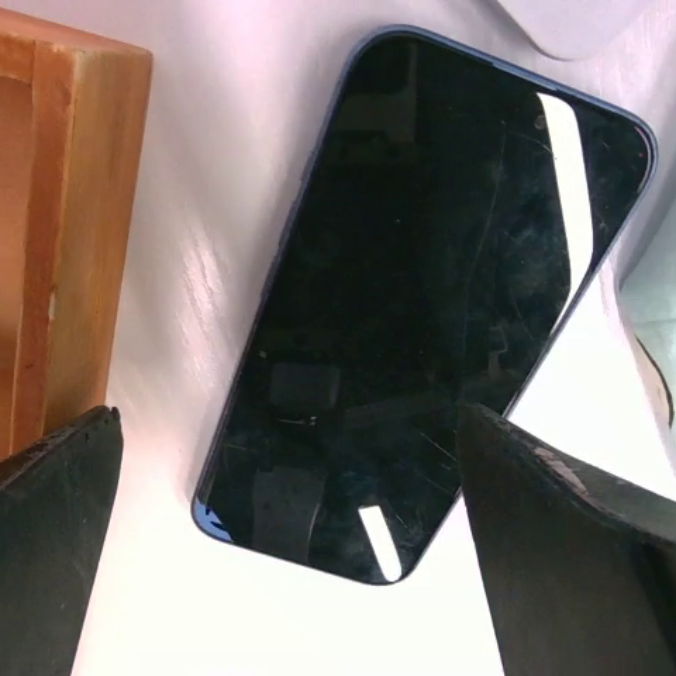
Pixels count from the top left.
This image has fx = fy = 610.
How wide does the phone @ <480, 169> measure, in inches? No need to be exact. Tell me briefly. 3 inches or so.
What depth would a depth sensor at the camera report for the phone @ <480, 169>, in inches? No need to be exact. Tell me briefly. Estimated at 5 inches.
